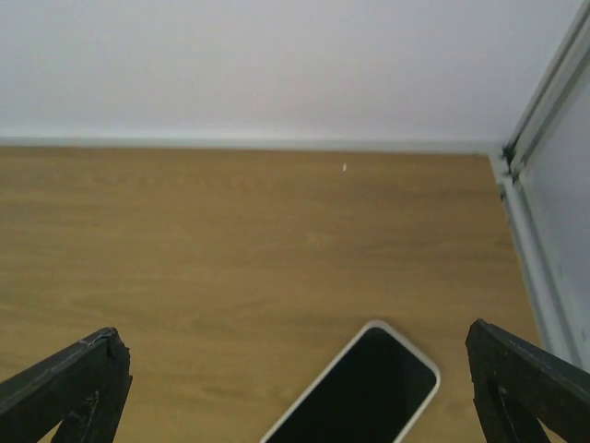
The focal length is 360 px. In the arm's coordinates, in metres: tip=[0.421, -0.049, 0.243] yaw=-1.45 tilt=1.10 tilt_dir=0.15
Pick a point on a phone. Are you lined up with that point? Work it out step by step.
Phone: pixel (370, 396)
Where the gripper would land if lowered vertically: (318, 441)
Error right in the image ≈ 0.044 m
Error up in the image ≈ 0.030 m
Image right, in the arm's axes = (cos(yaw), sin(yaw)) = (cos(-1.45), sin(-1.45)) = (0.121, -0.993)
Image up, in the arm's axes = (-sin(yaw), cos(yaw)) = (0.993, 0.121)
Move = error right × image right + error up × image up = 0.044 × (0.121, -0.993) + 0.030 × (0.993, 0.121) = (0.035, -0.040) m
Target = tip + move = (0.421, -0.049) + (0.035, -0.040) = (0.456, -0.089) m
Distance to move = √(0.035² + (-0.040)²) = 0.053 m
Lined up (within 0.02 m)? 0.053 ≥ 0.02, so no
